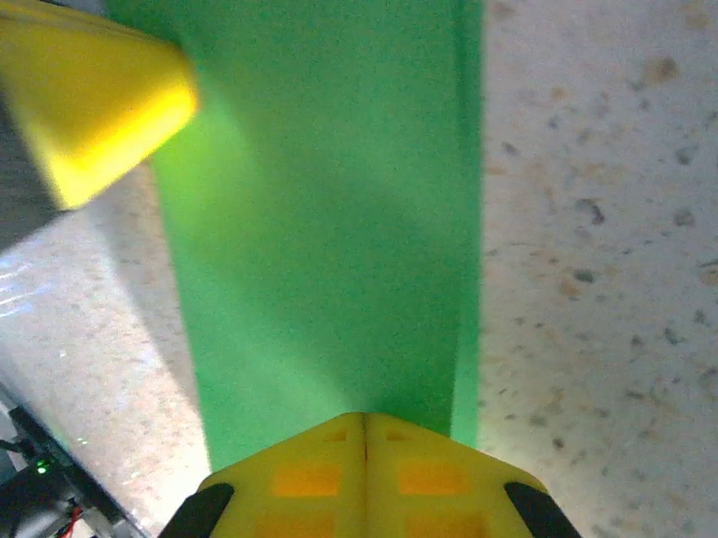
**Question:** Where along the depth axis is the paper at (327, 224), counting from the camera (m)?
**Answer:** 0.097 m

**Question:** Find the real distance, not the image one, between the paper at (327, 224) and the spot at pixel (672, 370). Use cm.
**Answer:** 6.8 cm

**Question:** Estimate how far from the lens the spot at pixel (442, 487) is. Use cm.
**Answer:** 7.2 cm

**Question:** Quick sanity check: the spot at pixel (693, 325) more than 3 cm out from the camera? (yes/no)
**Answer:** Yes

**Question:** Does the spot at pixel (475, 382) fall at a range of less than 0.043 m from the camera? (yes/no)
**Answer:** No

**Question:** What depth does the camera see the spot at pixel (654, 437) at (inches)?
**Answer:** 2.8 in

